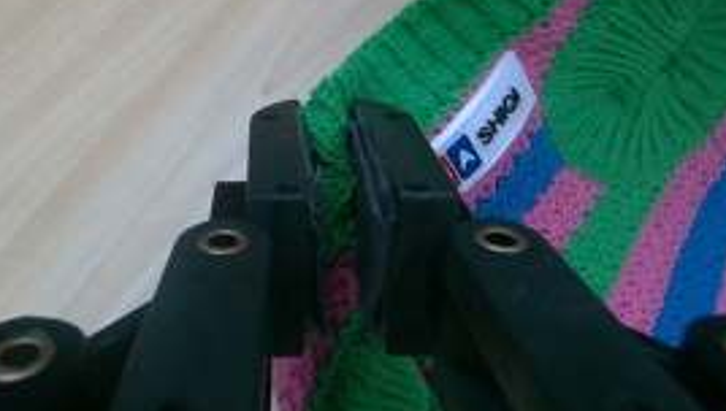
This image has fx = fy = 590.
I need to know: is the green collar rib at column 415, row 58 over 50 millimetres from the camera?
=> Yes
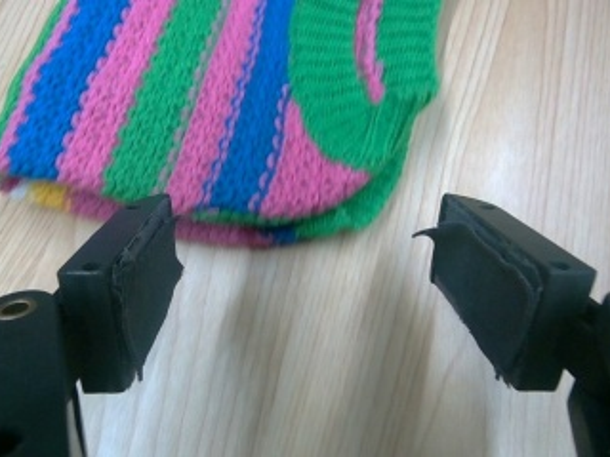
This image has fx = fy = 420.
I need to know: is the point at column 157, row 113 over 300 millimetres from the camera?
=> No
